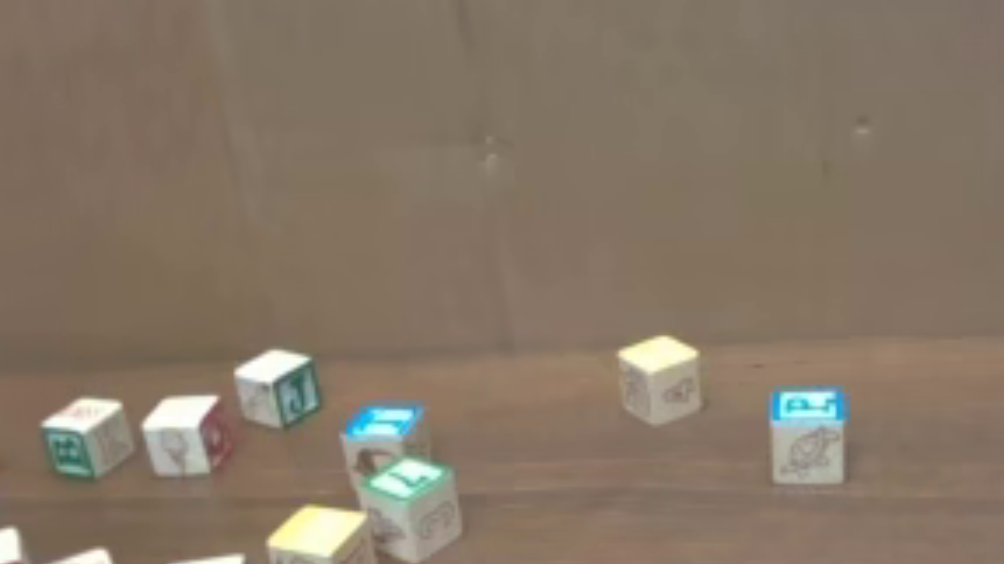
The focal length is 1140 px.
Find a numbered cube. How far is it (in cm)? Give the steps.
Pixel: (659, 362)
Endpoints: (656, 337), (664, 421)
Apparent size = √((664 − 656)² + (421 − 337)²) = 84 px
Real size ≈ 4.1 cm
Distance from the camera = focal length × real size / apparent size = 1140 × 4.1 / 84 = 55.6 cm
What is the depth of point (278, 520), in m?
0.52
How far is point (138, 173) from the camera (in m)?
0.67
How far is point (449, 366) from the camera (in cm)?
64.7
